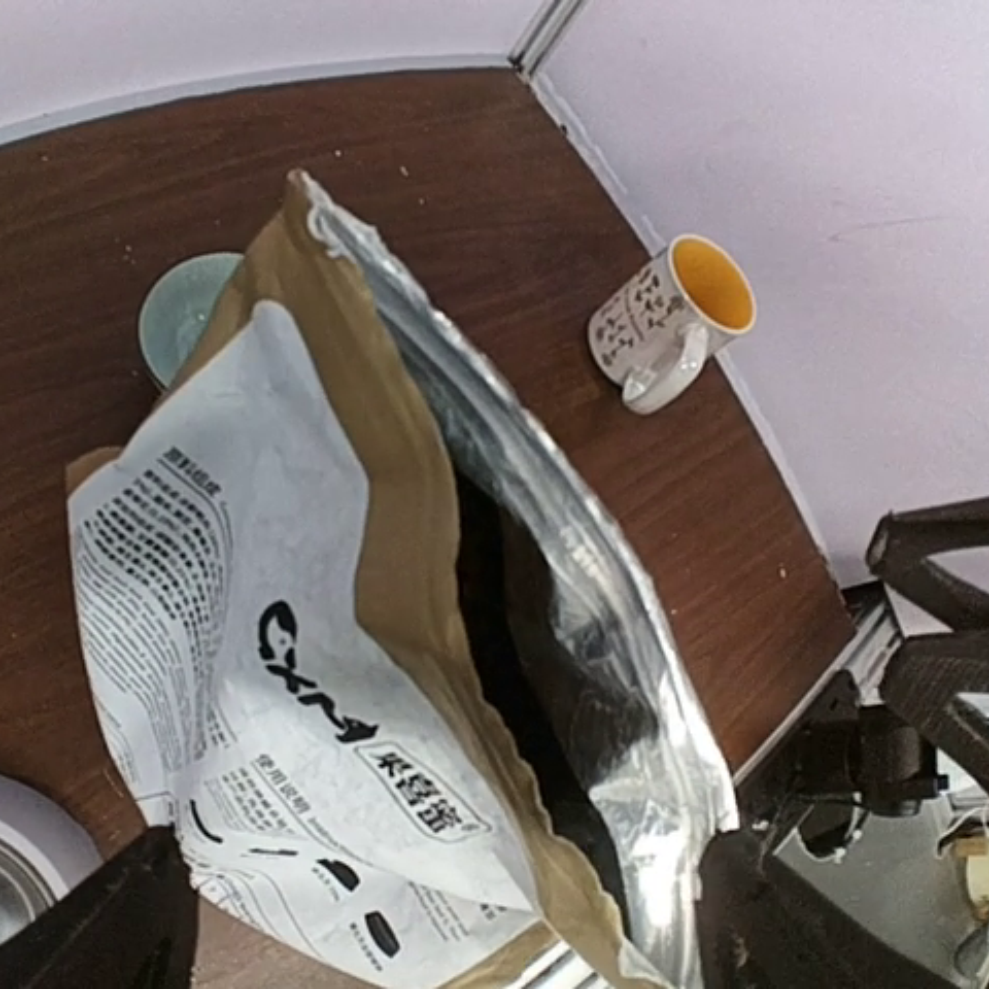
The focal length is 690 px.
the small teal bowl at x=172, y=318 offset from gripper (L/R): left: 16.5cm
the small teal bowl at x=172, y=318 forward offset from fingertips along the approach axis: 33.1cm
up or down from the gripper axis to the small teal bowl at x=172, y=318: up
